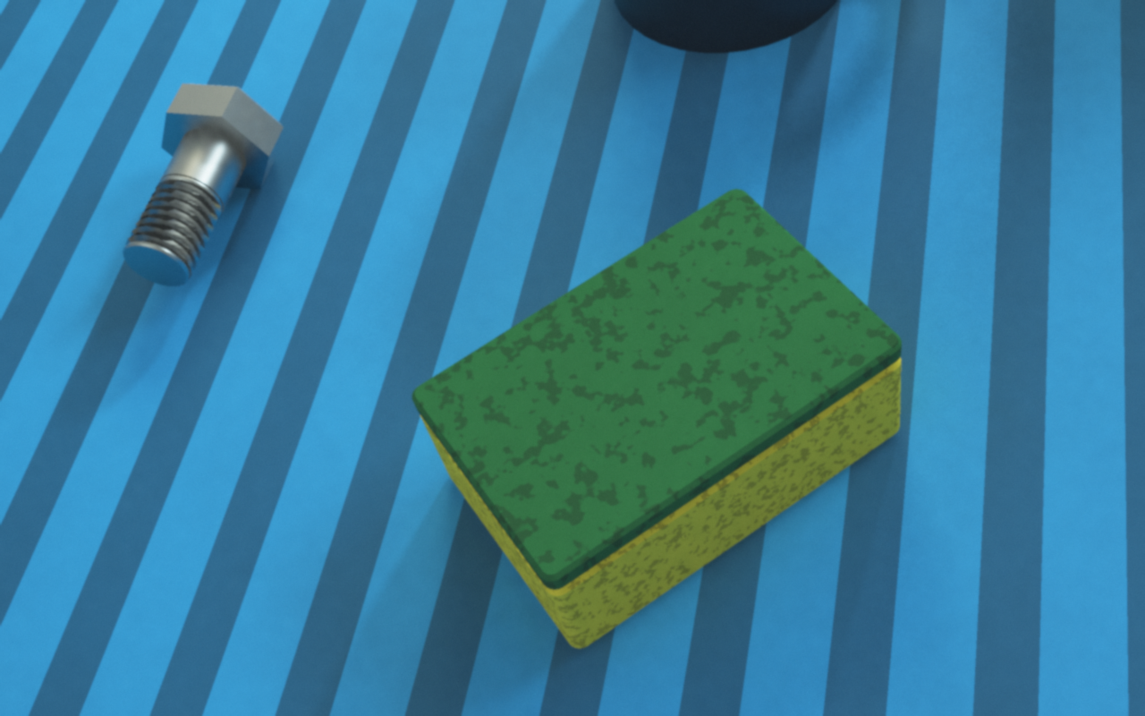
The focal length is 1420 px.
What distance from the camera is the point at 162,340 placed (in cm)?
39.9

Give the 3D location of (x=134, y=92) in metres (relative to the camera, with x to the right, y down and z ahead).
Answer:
(-0.142, -0.086, 0.462)

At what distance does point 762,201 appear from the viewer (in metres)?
0.39

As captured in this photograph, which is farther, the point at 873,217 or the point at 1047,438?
the point at 873,217

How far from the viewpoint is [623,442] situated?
1.011 feet

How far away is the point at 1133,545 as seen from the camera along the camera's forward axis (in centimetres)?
31.4

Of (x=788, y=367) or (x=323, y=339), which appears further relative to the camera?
(x=323, y=339)

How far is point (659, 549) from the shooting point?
310 mm

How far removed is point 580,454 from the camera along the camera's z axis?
0.31 m

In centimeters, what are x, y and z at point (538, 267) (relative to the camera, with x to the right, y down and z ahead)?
(-0.9, -2.5, 39.0)

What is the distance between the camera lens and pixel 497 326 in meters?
0.38

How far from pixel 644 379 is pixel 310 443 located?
10.1cm

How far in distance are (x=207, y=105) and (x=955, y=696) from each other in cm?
25.7

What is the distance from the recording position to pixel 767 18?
16.32 inches

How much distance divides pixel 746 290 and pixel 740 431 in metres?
0.04

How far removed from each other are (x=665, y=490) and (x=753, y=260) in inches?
2.50

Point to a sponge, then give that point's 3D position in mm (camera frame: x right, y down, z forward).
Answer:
(663, 412), at (20, 12, 311)

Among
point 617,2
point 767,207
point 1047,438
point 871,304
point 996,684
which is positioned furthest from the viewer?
point 617,2
